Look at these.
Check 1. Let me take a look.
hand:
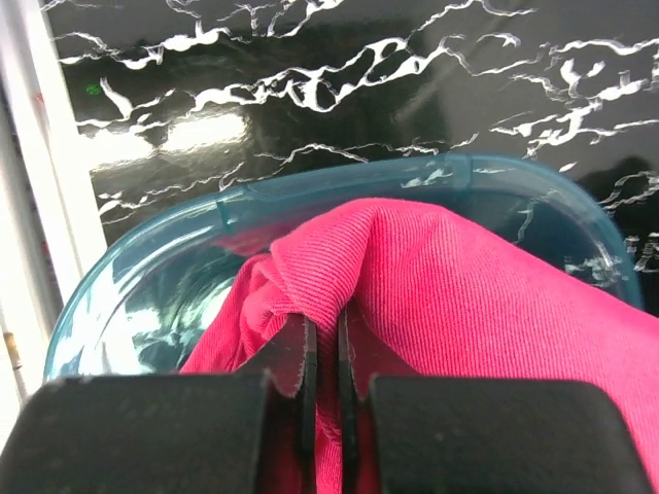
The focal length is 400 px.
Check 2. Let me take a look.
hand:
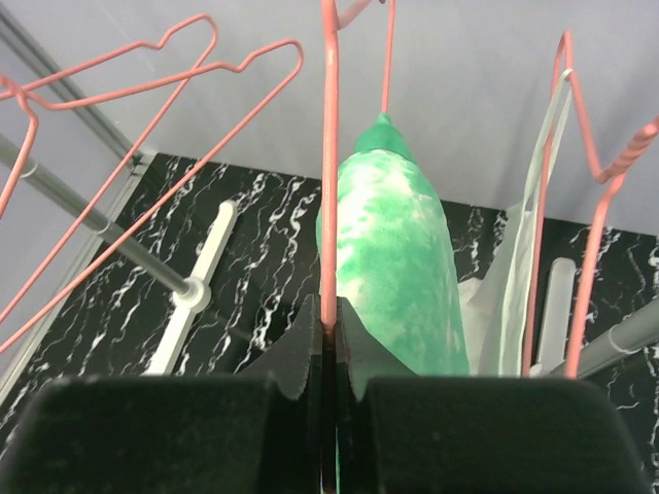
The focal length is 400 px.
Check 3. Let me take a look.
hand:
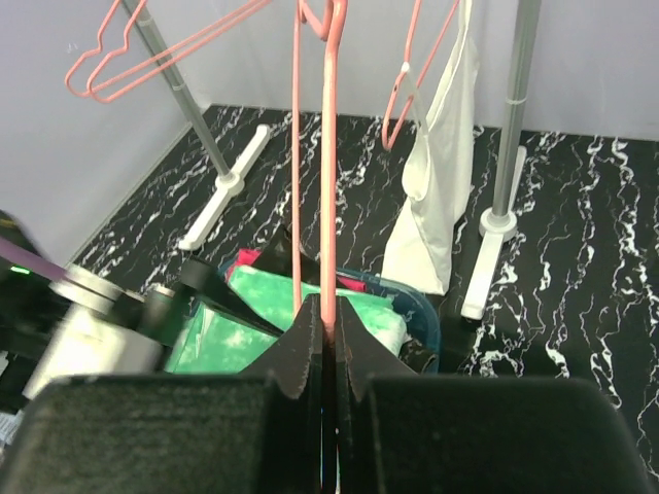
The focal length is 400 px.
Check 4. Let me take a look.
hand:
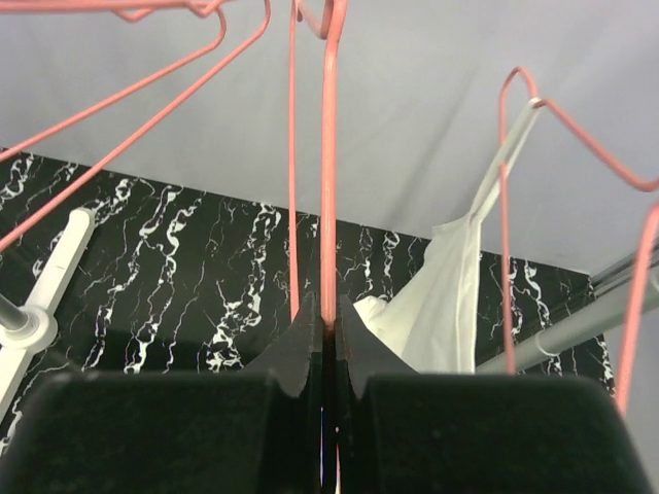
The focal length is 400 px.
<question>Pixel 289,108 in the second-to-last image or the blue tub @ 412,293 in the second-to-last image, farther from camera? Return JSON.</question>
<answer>{"estimate": "pixel 289,108 in the second-to-last image"}</answer>
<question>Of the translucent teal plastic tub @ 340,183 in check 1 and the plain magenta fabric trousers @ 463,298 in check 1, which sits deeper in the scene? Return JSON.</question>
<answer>{"estimate": "translucent teal plastic tub"}</answer>
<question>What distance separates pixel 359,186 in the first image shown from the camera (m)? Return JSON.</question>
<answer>{"estimate_m": 0.163}</answer>
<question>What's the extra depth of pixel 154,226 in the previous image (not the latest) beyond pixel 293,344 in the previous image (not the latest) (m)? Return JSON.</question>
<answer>{"estimate_m": 0.776}</answer>
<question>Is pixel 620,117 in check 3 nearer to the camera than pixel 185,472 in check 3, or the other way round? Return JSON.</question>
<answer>{"estimate": "pixel 185,472 in check 3"}</answer>
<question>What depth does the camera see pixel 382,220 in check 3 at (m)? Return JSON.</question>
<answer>{"estimate_m": 0.749}</answer>
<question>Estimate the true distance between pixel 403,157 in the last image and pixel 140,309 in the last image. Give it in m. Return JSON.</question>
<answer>{"estimate_m": 0.421}</answer>
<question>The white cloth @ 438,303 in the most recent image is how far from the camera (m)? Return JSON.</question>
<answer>{"estimate_m": 0.389}</answer>
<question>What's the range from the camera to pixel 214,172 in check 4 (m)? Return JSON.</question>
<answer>{"estimate_m": 0.638}</answer>
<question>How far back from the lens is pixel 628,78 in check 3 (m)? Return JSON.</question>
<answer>{"estimate_m": 0.664}</answer>
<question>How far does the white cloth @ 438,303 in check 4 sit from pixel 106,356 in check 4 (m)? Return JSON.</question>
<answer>{"estimate_m": 0.427}</answer>
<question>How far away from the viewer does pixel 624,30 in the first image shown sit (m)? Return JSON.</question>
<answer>{"estimate_m": 0.272}</answer>
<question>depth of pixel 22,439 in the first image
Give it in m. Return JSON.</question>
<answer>{"estimate_m": 0.031}</answer>
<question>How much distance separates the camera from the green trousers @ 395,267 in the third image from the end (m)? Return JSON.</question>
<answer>{"estimate_m": 0.193}</answer>
